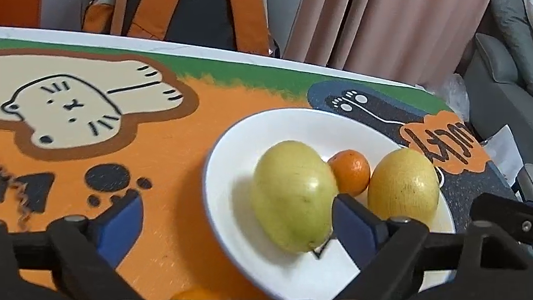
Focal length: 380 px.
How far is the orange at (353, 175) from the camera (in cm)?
30.6
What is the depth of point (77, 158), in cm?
29.3
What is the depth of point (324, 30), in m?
1.649
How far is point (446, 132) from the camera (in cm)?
45.6
